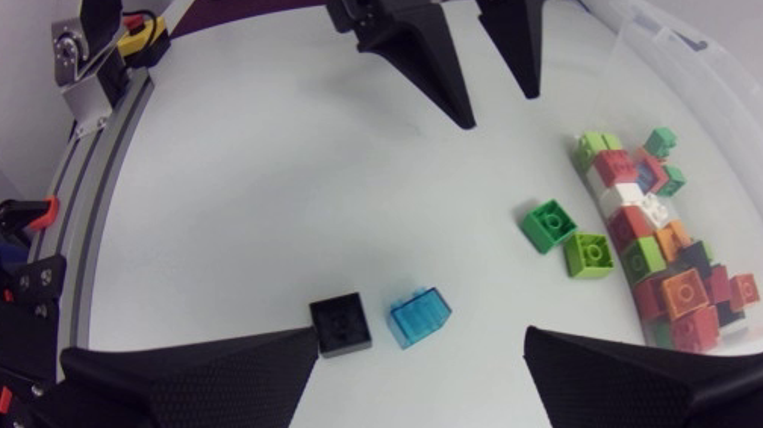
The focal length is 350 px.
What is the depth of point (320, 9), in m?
0.44
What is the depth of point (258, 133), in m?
0.29
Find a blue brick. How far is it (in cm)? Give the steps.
Pixel: (420, 316)
Opposite edges: (392, 331), (443, 299)
Apparent span = sqrt((443 - 392)**2 + (331 - 299)**2) = 60 px
Actual span ~ 3.6 cm
Depth = focal length * actual span / apparent span = 350 * 3.6 / 60 = 21.0 cm
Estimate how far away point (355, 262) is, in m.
0.24
